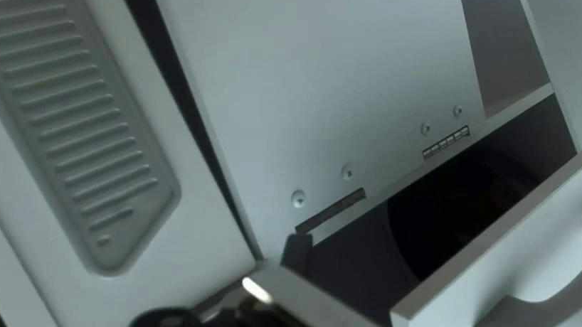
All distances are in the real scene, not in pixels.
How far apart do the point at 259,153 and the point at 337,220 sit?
0.056 metres

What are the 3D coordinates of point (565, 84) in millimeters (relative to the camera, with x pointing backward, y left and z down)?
(-454, -251, -72)

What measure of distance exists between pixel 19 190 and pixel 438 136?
0.215m

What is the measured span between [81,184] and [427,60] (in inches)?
7.73

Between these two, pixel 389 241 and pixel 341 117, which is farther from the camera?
pixel 389 241

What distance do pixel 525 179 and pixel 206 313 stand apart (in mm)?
319

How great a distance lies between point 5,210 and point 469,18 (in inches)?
14.64

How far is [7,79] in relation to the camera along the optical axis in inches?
7.70

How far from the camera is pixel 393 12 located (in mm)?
284

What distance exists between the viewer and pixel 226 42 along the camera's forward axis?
0.736 ft

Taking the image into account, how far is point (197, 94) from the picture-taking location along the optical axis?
0.717ft

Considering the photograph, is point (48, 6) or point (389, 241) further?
point (389, 241)

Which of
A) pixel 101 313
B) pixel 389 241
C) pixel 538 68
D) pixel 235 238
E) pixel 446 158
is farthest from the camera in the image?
pixel 389 241

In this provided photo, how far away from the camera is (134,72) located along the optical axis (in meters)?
0.218

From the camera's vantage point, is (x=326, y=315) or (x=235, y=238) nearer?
(x=326, y=315)

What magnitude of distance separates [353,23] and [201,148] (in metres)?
0.102

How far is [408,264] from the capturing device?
1.726ft

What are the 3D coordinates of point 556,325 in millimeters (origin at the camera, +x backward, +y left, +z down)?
(-188, -101, 62)

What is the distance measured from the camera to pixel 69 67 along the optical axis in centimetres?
20.6

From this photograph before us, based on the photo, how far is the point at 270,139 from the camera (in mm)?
237

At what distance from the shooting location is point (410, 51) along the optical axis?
0.958ft

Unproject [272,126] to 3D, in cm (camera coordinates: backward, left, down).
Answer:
(-23.7, 0.8, -1.6)

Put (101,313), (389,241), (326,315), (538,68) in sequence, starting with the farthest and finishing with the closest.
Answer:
1. (389,241)
2. (538,68)
3. (101,313)
4. (326,315)
